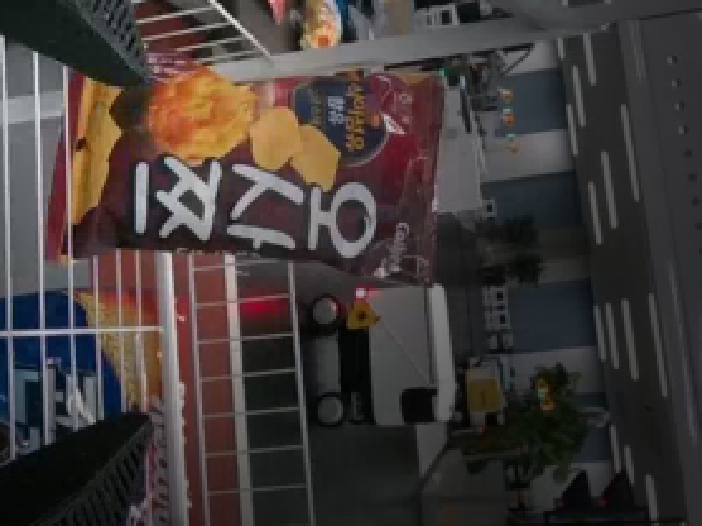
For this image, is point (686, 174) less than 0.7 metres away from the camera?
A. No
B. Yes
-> B
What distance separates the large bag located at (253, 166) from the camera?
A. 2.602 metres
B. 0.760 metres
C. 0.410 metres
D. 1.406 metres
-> C
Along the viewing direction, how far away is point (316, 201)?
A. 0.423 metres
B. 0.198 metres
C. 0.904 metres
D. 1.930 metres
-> A
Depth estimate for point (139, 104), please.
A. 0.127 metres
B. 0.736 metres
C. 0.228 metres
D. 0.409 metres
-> D
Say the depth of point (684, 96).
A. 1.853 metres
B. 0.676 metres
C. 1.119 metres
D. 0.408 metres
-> D
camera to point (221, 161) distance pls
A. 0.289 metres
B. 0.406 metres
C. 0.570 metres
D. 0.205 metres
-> B
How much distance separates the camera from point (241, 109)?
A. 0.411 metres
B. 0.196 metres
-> A
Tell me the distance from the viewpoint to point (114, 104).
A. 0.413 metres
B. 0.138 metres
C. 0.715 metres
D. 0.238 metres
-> A
